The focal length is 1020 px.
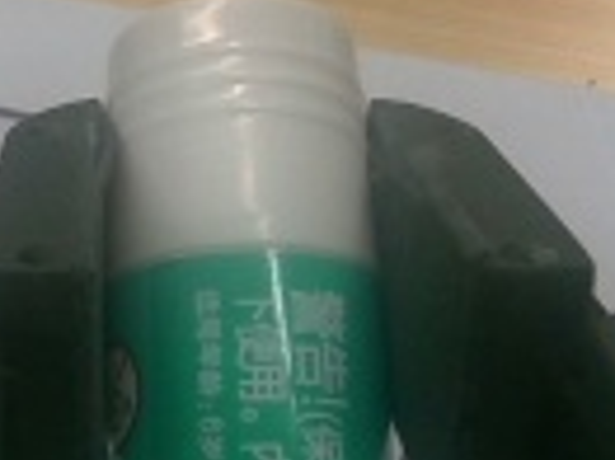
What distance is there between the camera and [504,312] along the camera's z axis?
0.07m

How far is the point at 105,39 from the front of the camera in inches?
12.46

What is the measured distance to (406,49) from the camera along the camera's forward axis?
343mm

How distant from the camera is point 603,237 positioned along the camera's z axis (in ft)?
0.88

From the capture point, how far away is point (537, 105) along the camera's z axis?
29.8 cm
